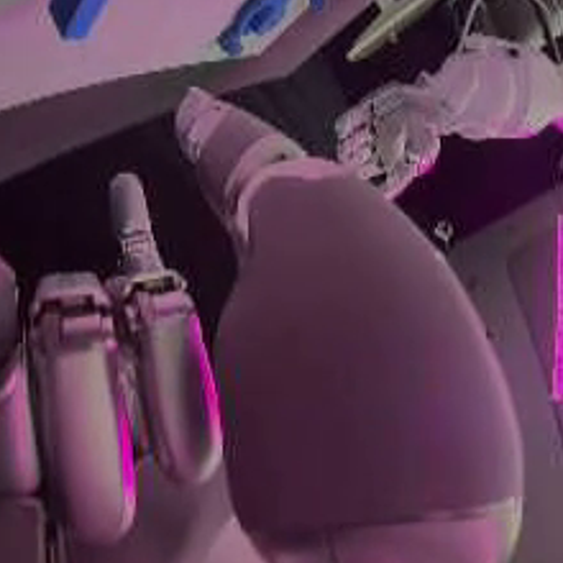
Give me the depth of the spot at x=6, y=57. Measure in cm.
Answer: 11.6 centimeters.
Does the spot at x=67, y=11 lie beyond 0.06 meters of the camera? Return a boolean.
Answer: True
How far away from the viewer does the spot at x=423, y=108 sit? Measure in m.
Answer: 0.396 meters.
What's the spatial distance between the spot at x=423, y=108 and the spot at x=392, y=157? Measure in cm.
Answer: 6.5 centimeters.
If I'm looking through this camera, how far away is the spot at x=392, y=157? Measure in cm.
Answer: 40.8 centimeters.
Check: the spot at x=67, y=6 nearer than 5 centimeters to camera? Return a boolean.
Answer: False
